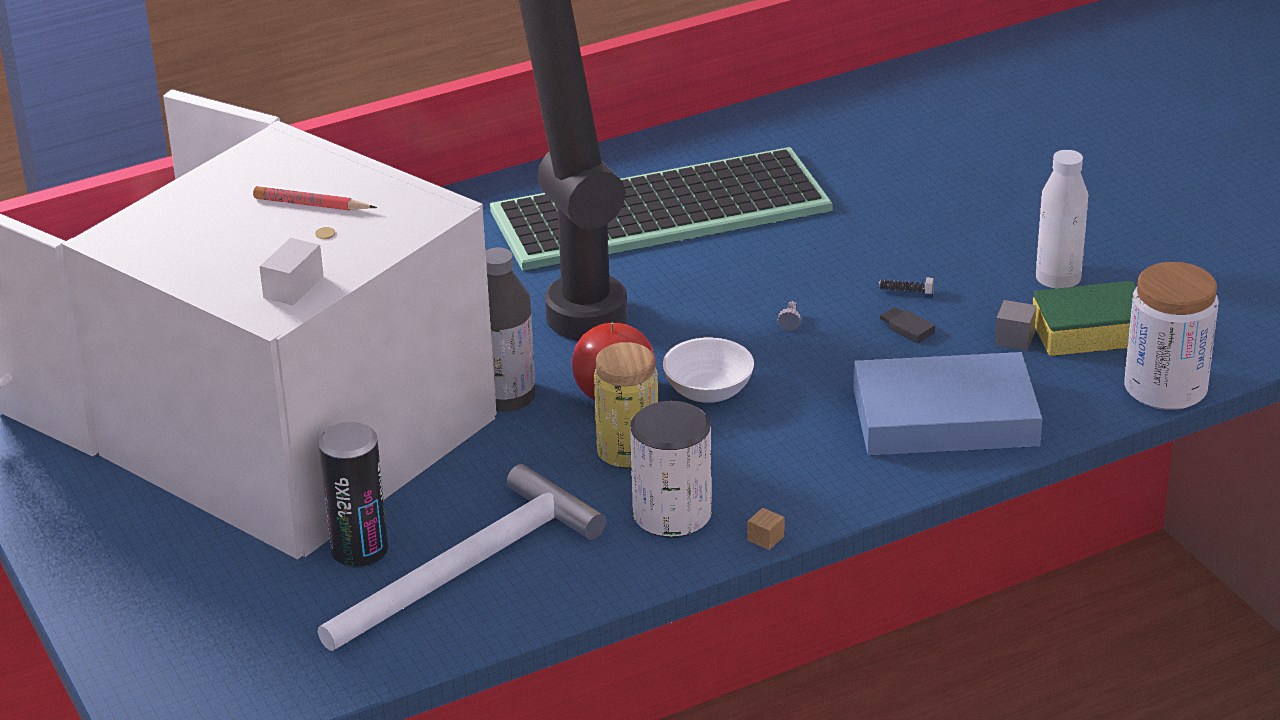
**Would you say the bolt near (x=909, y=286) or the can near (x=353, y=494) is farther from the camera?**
the bolt

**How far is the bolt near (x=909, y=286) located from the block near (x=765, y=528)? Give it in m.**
0.45 m

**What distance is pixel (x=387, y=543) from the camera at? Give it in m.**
2.42 m

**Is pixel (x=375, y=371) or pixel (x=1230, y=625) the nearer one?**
pixel (x=375, y=371)

